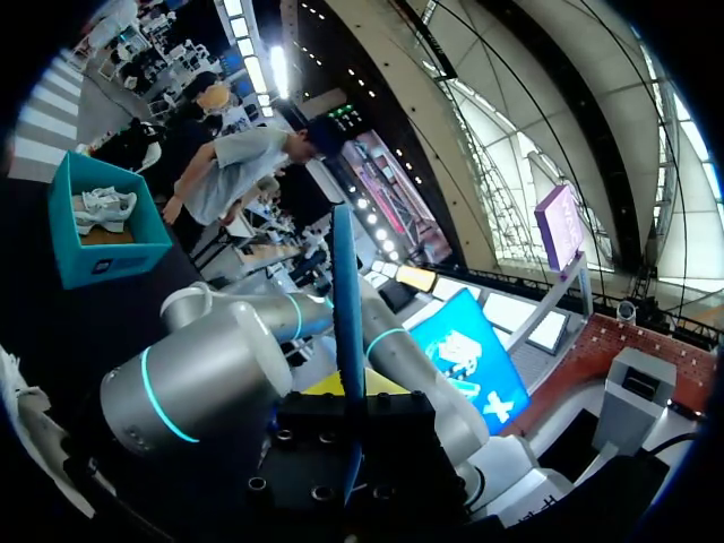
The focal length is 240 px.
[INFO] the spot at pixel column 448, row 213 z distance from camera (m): 6.128
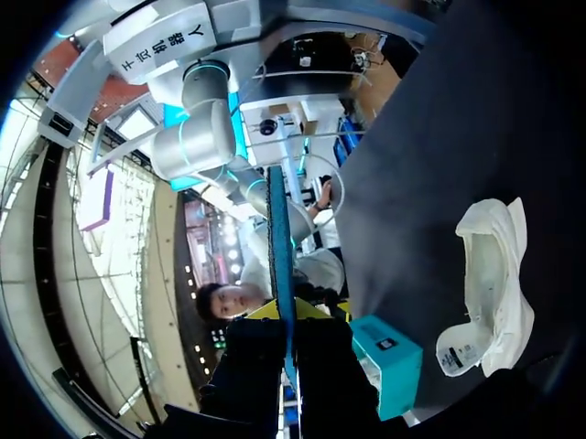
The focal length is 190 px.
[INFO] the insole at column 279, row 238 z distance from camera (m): 0.089
